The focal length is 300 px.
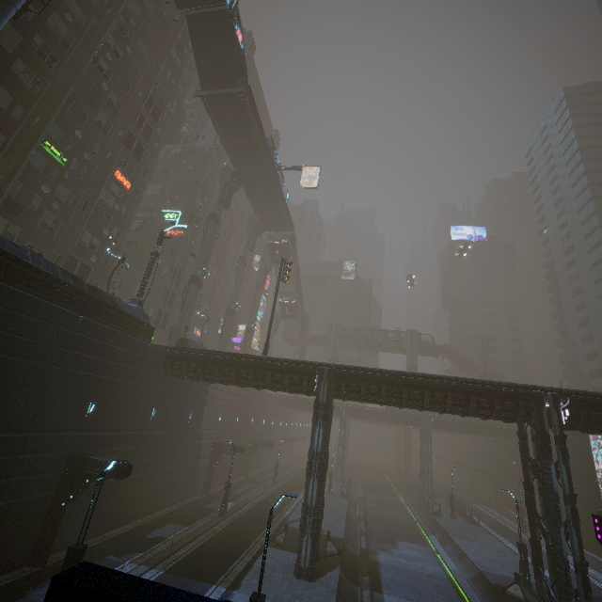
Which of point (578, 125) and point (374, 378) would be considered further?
point (578, 125)

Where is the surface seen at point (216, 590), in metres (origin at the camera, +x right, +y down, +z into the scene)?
(-4.17, 14.32, 14.90)

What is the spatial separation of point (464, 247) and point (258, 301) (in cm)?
4225

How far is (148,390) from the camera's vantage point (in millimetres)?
22031

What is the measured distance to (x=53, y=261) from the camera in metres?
25.5

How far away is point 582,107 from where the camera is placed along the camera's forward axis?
6172 centimetres

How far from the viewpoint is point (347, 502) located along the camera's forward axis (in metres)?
36.2

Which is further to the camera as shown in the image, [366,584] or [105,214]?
[105,214]

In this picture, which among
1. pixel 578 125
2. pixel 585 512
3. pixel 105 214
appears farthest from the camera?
pixel 578 125

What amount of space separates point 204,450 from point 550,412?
1158 inches

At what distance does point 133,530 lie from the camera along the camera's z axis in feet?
65.7

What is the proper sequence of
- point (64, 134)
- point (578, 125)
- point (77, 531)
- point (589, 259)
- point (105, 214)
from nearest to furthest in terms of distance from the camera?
point (77, 531), point (64, 134), point (105, 214), point (589, 259), point (578, 125)

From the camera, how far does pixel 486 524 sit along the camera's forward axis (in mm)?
35969

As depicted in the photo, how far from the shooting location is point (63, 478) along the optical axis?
15766 mm

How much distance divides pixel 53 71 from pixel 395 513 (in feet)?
194

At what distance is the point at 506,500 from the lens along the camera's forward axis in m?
48.7

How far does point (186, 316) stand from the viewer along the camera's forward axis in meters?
33.8

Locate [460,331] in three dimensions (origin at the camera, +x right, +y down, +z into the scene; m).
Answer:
(41.68, 7.99, 78.69)

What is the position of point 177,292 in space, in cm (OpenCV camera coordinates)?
(-1660, -120, 4041)

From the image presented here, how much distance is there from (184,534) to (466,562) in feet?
72.9

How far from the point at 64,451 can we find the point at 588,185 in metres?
82.3

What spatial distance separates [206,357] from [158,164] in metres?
39.1
